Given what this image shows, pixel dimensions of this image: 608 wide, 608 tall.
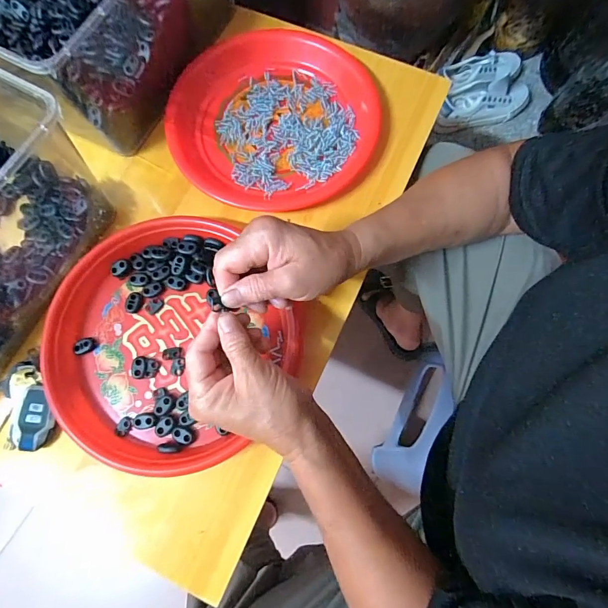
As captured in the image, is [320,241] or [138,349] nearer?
[320,241]

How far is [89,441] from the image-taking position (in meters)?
0.331

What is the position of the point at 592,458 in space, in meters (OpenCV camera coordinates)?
(0.173, 0.093, 0.224)

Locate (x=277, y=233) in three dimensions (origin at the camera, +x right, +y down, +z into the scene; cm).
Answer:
(-1.9, -5.0, 26.4)

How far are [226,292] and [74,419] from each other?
0.649ft

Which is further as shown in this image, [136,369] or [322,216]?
[322,216]

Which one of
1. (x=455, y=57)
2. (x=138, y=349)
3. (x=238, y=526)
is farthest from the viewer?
(x=455, y=57)

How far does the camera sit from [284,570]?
446 mm

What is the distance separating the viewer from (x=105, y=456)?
32.5 centimetres

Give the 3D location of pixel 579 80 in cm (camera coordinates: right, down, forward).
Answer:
(60.0, -48.6, 81.2)

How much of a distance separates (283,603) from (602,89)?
1029mm

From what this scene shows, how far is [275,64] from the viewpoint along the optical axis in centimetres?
45.3

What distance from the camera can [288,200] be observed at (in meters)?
0.403

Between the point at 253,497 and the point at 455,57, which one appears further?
the point at 455,57

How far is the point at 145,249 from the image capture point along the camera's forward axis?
0.390 metres

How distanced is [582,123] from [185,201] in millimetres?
867

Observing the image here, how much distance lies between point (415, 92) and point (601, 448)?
40.7 centimetres

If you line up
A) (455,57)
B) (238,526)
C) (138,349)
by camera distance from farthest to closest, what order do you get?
(455,57) > (138,349) > (238,526)

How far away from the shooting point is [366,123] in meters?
0.429

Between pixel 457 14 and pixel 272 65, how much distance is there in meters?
0.695

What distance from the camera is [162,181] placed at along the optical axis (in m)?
0.426

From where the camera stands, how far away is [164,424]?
34.9cm

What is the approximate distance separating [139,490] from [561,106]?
108.0 centimetres
